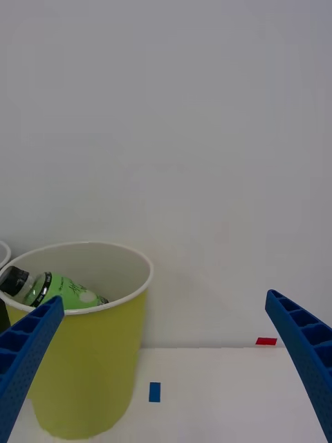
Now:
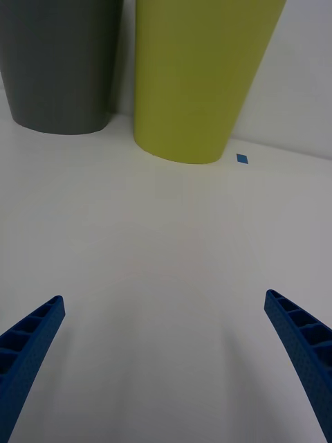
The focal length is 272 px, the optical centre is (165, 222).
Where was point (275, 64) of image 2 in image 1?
[169, 286]
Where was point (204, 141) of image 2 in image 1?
[101, 414]
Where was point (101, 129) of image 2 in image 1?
out of view
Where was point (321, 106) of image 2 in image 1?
[222, 308]
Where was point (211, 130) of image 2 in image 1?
[106, 404]
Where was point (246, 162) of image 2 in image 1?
[159, 397]
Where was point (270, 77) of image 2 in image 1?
[168, 296]
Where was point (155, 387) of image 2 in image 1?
out of view
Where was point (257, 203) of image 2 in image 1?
out of view
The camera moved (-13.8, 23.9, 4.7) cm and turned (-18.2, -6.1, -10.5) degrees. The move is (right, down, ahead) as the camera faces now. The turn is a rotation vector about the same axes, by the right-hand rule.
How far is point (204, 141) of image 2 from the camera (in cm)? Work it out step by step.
In image 1: (101, 414)
Lens distortion: too large to triangulate
Estimated depth ≈ 39.8 cm
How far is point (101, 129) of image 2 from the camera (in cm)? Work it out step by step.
In image 1: out of view, so can't triangulate
Estimated depth ≈ 46.7 cm
